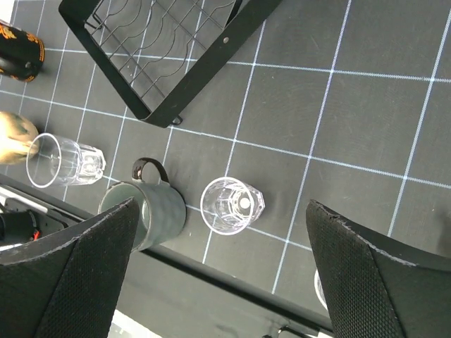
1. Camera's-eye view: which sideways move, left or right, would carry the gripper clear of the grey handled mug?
right
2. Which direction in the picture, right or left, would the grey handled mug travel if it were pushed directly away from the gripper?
left
